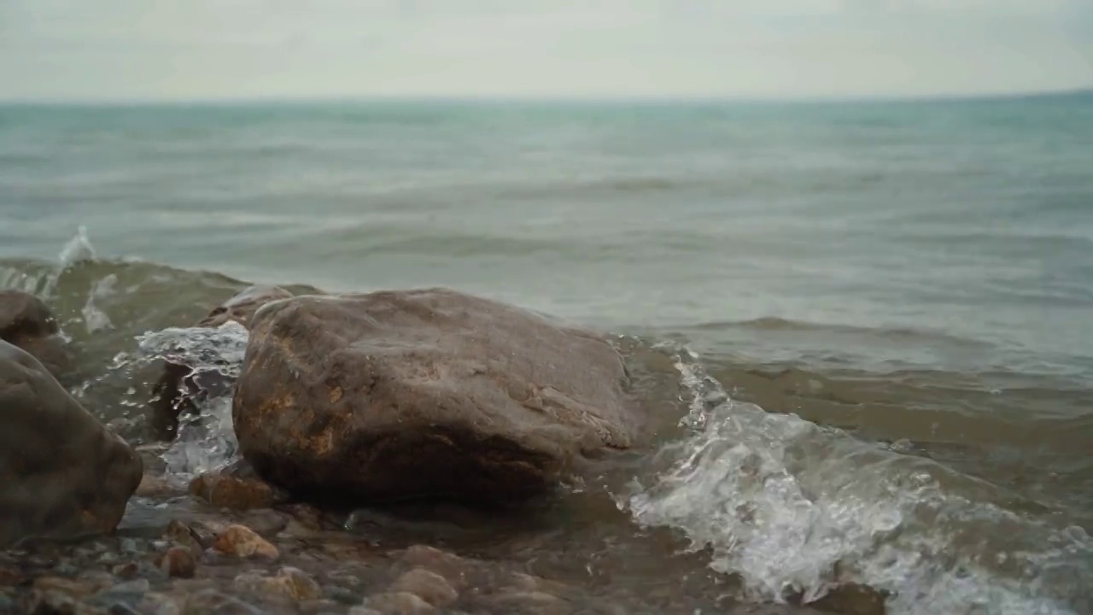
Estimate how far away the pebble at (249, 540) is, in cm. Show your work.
Edges: (214, 538), (279, 552)
True size: about 24.6 cm
Size in the image = sqrt((279 - 214)^2 + (552 - 538)^2) = 66 px
Focal length: about 1070 px
Distance = focal length * true size / size in the image = 1070 * 24.6 / 66 = 398.8 cm
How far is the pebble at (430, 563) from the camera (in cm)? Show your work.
Edges: (401, 553), (465, 576)
True size: about 25.5 cm
Size in the image = sqrt((465 - 401)^2 + (576 - 553)^2) = 68 px
Distance = focal length * true size / size in the image = 1070 * 25.5 / 68 = 401.2 cm
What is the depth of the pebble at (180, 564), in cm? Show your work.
Edges: (159, 563), (196, 563)
True size: about 12.6 cm
Size in the image = 196 - 159 = 37 px
Distance = focal length * true size / size in the image = 1070 * 12.6 / 37 = 364.4 cm
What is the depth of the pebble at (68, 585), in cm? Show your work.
Edges: (33, 581), (96, 589)
True size: about 19.9 cm
Size in the image = sqrt((96 - 33)^2 + (589 - 581)^2) = 64 px
Distance = focal length * true size / size in the image = 1070 * 19.9 / 64 = 332.7 cm
